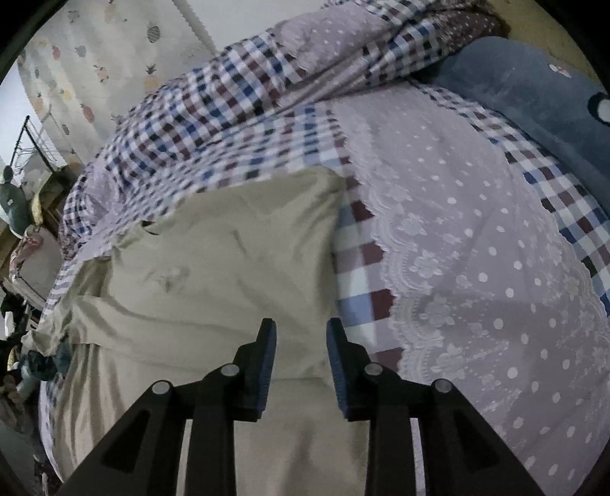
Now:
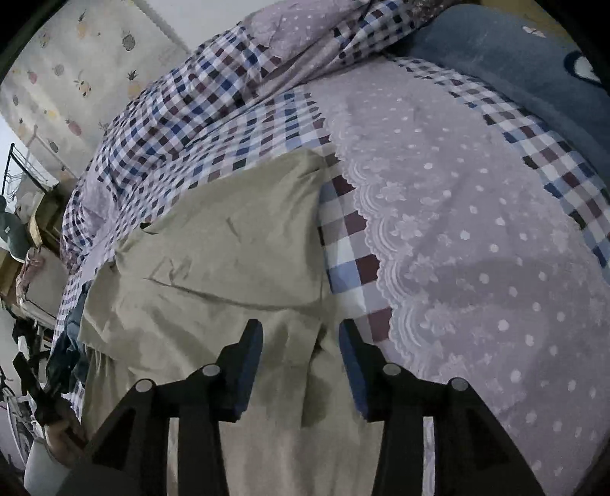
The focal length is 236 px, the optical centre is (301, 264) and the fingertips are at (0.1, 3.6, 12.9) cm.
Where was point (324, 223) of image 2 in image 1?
[338, 249]
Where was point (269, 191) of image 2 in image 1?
[282, 207]
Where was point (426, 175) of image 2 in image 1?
[448, 210]
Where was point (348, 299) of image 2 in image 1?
[358, 334]
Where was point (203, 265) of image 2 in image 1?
[203, 275]
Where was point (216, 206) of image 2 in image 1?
[223, 216]
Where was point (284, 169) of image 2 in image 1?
[299, 186]
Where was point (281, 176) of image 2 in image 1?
[296, 193]
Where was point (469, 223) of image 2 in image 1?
[488, 265]
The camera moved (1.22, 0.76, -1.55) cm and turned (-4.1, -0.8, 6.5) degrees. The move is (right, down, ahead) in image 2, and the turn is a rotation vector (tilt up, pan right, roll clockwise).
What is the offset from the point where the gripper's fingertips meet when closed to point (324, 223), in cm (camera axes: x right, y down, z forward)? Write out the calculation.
Same point in image 1: (338, 249)
Lens distortion: small
With the camera's turn undone = (338, 249) rotated by (4.1, 0.8, -6.5) degrees = (339, 228)
Shift in x = 339 − 324 = 15 px
Pixels from centre = 339 − 301 = 38 px
Depth = (focal length × move right − pixels from centre × move ahead) ÷ shift = (236 × 1.22 − 38 × (-1.55)) ÷ 15 = (287.92 − (-58.9)) ÷ 15 = 346.82 ÷ 15 = 23.1 cm
Right of the camera = (x − centre x) × depth ÷ focal length = (324 − 301) × 23.1 ÷ 236 = 2.3 cm
Down from the camera = (y − centre y) × depth ÷ focal length = (223 − 264) × 23.1 ÷ 236 = -4.0 cm
Offset = (right, down, depth) − fingertips = (2.3, -4.0, 23.1) − (0.1, 3.6, 12.9) = (2.2, -7.6, 10.2) cm
If I closed now, would that point be between the fingertips? no
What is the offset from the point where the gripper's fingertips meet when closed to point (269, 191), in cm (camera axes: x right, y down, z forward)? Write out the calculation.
Same point in image 1: (282, 207)
Lens distortion: small
With the camera's turn undone = (282, 207) rotated by (4.1, 0.8, -6.5) degrees = (278, 191)
Shift in x = 278 − 269 = 9 px, too small to triangulate
Estimated depth ≈ 27.1 cm
Right of the camera ≈ -3.8 cm
Down from the camera ≈ -8.8 cm
Offset = (right, down, depth) − fingertips = (-3.8, -8.8, 27.1) − (0.1, 3.6, 12.9) = (-3.9, -12.4, 14.2) cm
If I closed now, would that point be between the fingertips? no
